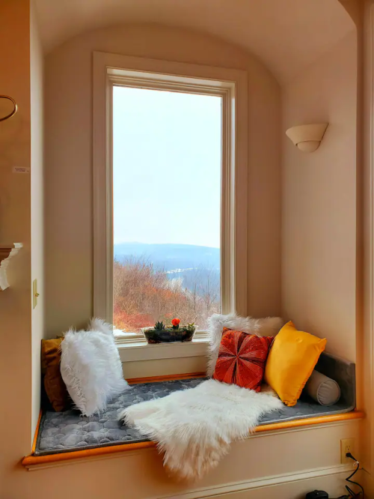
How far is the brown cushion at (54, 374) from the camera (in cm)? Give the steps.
Edges: (50, 339), (58, 412)
True size: about 35.8 cm
Size in pixels = sqrt((58 - 50)^2 + (412 - 339)^2) = 73 px
Focal length: about 380 px
Distance = focal length * true size / size in pixels = 380 * 35.8 / 73 = 186.4 cm
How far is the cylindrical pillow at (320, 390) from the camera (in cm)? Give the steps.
Edges: (307, 380), (339, 399)
True size: about 18.7 cm
Size in pixels = sqrt((339 - 307)^2 + (399 - 380)^2) = 37 px
Distance = focal length * true size / size in pixels = 380 * 18.7 / 37 = 192.1 cm
